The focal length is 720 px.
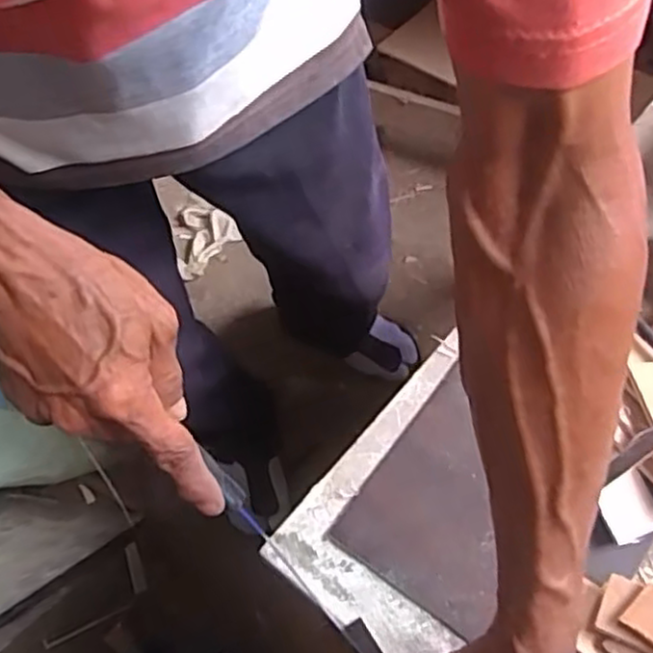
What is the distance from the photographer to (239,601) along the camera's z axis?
38.07 inches

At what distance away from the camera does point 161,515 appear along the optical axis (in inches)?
39.39

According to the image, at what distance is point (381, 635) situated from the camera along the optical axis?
0.446 metres

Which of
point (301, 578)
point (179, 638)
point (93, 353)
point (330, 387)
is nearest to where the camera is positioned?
point (93, 353)

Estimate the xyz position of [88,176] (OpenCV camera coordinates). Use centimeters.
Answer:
(-14.9, -9.4, 47.9)

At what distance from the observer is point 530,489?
0.297m

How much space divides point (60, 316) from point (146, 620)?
0.760 metres

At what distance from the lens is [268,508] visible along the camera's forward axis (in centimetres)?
103.6

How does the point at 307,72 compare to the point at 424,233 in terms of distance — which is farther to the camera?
the point at 424,233

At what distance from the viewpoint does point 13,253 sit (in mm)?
327

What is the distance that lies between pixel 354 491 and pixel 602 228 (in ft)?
0.974

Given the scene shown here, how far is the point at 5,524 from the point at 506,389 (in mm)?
806

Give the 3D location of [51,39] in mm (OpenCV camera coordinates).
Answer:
(-132, -139, 372)

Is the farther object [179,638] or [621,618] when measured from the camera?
[179,638]

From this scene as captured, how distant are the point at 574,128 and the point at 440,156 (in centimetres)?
105.2

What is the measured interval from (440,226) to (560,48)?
1056 mm

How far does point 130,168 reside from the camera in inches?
18.75

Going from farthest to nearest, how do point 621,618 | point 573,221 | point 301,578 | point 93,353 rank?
point 301,578 → point 621,618 → point 93,353 → point 573,221

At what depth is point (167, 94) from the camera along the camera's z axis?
42.9cm

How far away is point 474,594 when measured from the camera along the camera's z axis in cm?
45.3

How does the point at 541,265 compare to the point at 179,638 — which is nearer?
the point at 541,265

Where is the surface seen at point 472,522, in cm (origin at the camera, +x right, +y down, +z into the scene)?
(10.1, 13.4, 47.5)

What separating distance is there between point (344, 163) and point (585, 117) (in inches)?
13.39
